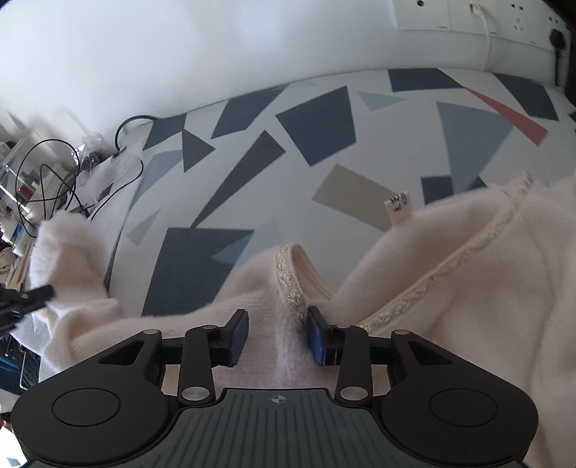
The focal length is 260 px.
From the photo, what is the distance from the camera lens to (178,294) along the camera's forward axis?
9.48 inches

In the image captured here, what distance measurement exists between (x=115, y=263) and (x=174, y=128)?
0.888ft

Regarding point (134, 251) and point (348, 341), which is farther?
point (134, 251)

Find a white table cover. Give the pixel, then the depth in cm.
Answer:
(317, 126), 28.7 cm

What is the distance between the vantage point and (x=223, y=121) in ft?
1.215

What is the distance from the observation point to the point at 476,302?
0.120 metres

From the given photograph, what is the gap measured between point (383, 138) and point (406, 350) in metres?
0.237

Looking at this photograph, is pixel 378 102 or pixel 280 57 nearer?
pixel 378 102

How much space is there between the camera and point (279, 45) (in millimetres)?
314

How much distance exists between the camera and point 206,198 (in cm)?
29.3

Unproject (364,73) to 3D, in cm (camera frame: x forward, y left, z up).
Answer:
(31.4, -12.9, 25.6)

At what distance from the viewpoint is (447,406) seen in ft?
0.141

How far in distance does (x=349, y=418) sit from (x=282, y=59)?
0.435 metres

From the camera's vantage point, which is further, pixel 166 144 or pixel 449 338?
pixel 166 144

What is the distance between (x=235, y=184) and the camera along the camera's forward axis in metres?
0.286

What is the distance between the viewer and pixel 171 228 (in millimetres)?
292

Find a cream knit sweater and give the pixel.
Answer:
[468,288]

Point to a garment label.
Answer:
(398, 205)

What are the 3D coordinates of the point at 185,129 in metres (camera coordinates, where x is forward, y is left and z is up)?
(0.407, 0.155, 0.204)

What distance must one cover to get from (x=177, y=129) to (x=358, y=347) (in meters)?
0.470
